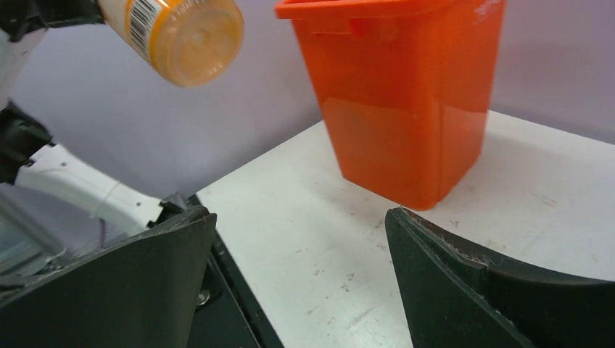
In which direction and by how much should the end effector translate sideways to align with the bottle at <182, 32>? Use a full sentence.
=> To be in line with the bottle at <182, 32>, the fingertips should slide 62 mm left.
Relative to my gripper, is the orange bin at <400, 54> on the left or the right? Use a full sentence.
=> With the gripper as reference, the orange bin at <400, 54> sits to the right.
How far ahead of the fingertips, along the gripper's axis, is the bottle at <182, 32>? Use a full sentence.
=> Along the gripper's pointing direction, the bottle at <182, 32> lies ahead of the fingertips by 81 mm.
What forward distance along the approach axis separates the fingertips from the orange bin at <400, 54>? Use a full sentence.
=> Along the gripper's pointing direction, the orange bin at <400, 54> lies ahead of the fingertips by 291 mm.
